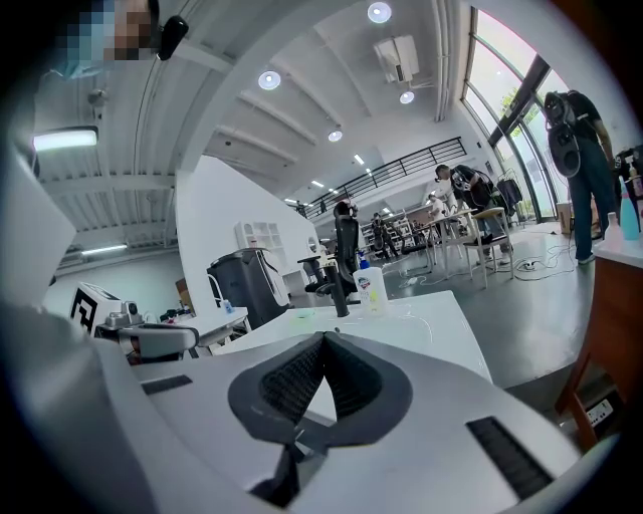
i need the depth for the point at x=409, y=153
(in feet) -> 15.7
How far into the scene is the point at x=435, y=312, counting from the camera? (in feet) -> 1.0
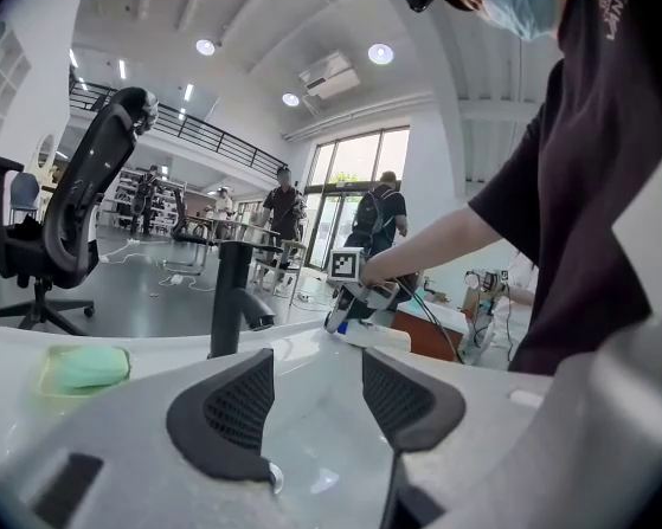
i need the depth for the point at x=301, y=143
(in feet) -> 19.9
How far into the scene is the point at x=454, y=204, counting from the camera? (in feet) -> 10.0
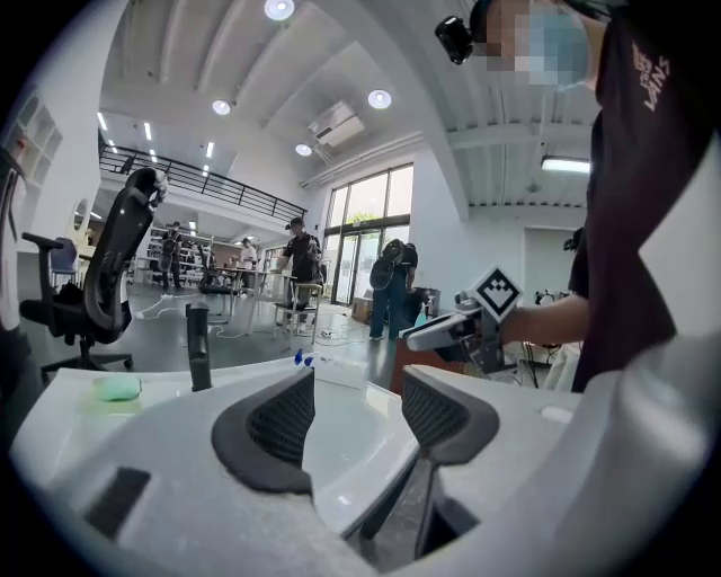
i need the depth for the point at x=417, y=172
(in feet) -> 12.6
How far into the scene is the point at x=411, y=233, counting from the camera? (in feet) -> 12.7
